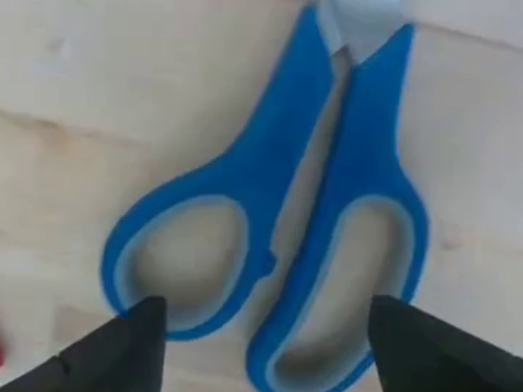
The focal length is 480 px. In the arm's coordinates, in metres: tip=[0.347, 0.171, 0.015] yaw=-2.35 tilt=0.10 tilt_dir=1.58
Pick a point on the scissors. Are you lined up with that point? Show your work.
Scissors: pixel (355, 22)
Spot straight below the gripper: (268, 270)
Error right in the image ~ 0.017 m
Error up in the image ~ 0.061 m
Image right, in the arm's axes = (cos(yaw), sin(yaw)) = (cos(-2.35), sin(-2.35)) = (-0.703, -0.711)
Image up, in the arm's axes = (-sin(yaw), cos(yaw)) = (0.711, -0.703)
Move = error right * image right + error up * image up = 0.017 * (-0.703, -0.711) + 0.061 * (0.711, -0.703) = (0.031, -0.055) m
New position = tip + move = (0.347, 0.171) + (0.031, -0.055) = (0.378, 0.116) m
Distance to move = sqrt(0.031**2 + (-0.055)**2) = 0.063 m
Lined up (within 0.02 m)? 0.063 >= 0.02, so no
